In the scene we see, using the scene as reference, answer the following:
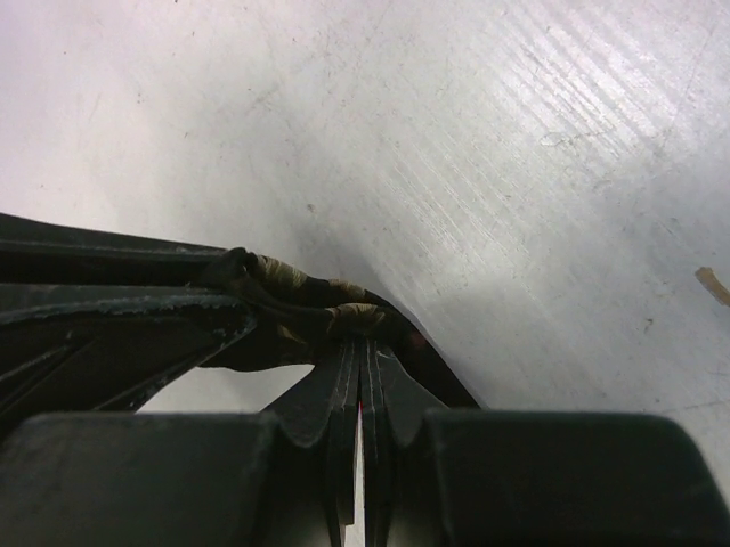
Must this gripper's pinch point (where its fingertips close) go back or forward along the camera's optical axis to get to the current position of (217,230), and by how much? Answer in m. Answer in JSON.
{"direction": "forward", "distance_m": 0.045}

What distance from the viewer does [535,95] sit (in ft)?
0.40

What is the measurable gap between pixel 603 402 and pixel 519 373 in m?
0.02

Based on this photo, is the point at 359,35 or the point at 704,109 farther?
the point at 359,35

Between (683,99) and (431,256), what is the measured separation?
0.250 ft

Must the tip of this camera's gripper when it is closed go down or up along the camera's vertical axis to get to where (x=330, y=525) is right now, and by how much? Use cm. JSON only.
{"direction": "down", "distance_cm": 1.7}

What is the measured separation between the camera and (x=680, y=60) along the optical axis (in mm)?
105

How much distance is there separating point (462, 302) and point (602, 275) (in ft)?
0.13

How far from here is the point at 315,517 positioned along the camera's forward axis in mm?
54

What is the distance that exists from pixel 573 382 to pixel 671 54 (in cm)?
8.7

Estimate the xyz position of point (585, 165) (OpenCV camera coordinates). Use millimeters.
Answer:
(59, -28, 118)

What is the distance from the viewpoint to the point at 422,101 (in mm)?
140

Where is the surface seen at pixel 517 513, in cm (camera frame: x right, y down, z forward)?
(1.0, 1.5, 2.7)

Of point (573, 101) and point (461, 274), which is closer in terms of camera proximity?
point (573, 101)

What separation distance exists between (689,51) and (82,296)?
142 millimetres

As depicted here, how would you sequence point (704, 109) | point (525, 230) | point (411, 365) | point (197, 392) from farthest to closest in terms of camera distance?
point (197, 392)
point (411, 365)
point (525, 230)
point (704, 109)

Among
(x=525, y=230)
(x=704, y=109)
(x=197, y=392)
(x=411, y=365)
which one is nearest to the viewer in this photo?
(x=704, y=109)

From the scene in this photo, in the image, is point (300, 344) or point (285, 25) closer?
point (300, 344)

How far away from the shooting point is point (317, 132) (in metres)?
0.16

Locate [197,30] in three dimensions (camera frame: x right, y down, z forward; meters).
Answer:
(-0.069, -0.101, 0.186)

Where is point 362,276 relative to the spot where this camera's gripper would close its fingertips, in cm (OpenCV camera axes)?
(0.3, -1.7, 1.0)

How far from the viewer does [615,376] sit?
4.77 inches

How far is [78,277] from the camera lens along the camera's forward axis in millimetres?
88

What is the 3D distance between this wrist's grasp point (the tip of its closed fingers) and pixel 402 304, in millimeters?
18

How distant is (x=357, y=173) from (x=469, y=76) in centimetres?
4.7

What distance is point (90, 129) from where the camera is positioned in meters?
0.24

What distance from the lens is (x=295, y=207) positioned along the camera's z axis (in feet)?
0.56
